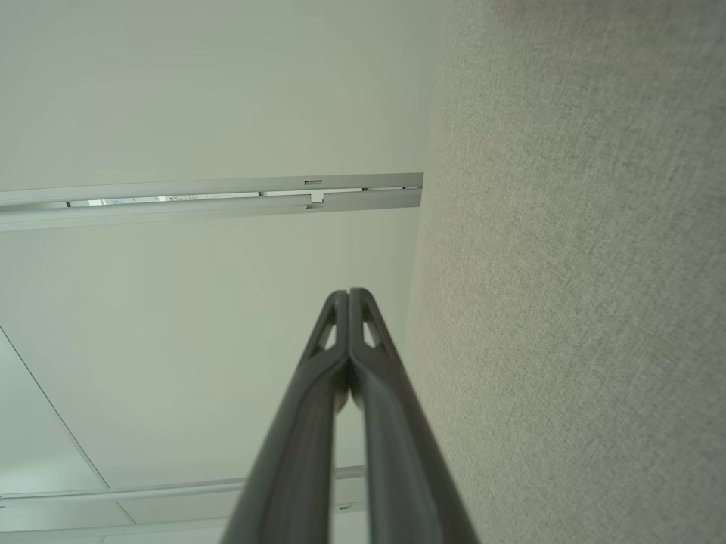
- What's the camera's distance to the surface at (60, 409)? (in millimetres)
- Approx. 886 millimetres.
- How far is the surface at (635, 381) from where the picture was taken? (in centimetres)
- Approx. 16 centimetres.
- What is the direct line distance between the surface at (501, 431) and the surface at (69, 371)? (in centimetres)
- Approx. 97 centimetres.
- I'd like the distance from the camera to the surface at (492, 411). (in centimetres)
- Approx. 27 centimetres.
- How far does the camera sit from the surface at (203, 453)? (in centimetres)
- Approx. 103 centimetres.
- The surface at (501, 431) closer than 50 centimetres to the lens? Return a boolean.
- True
